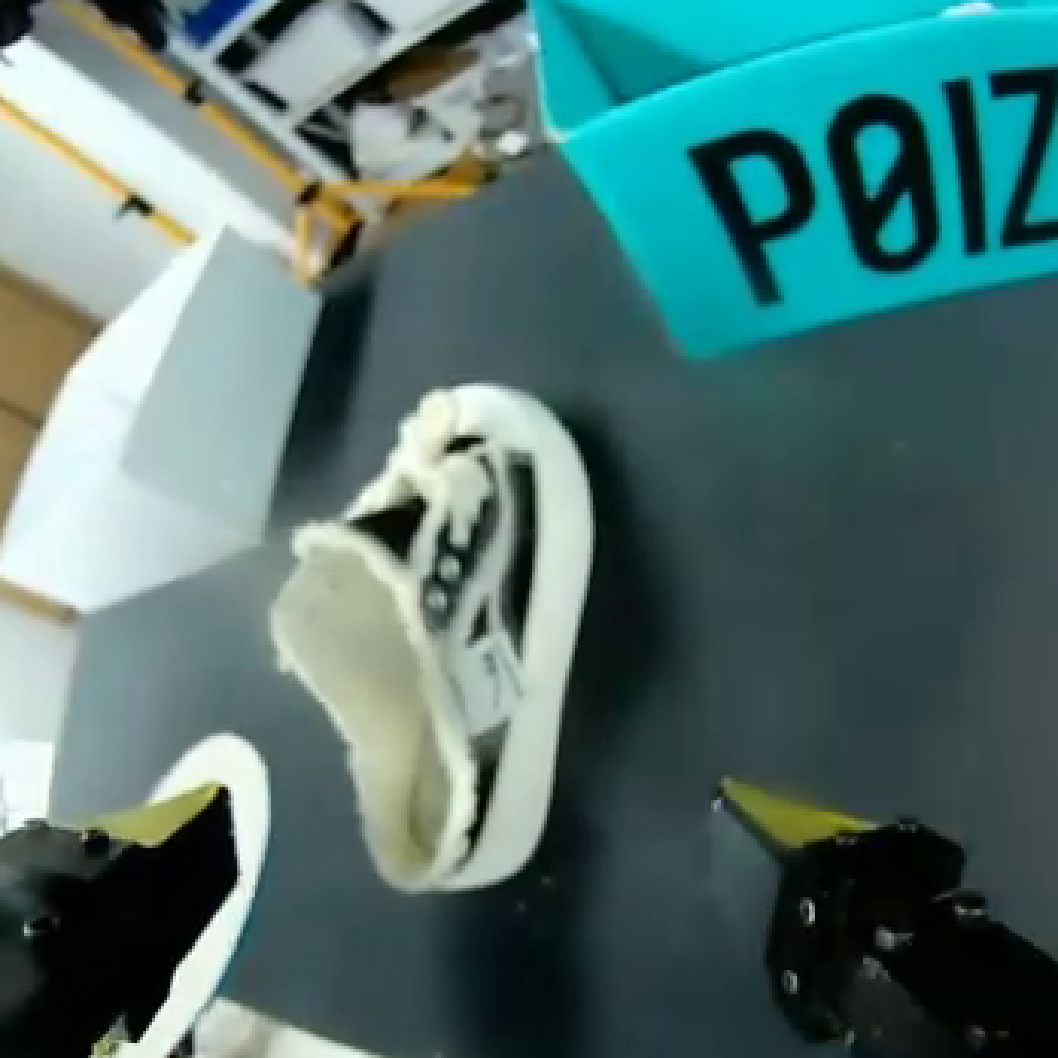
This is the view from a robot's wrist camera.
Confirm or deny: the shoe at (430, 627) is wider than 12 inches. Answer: No.
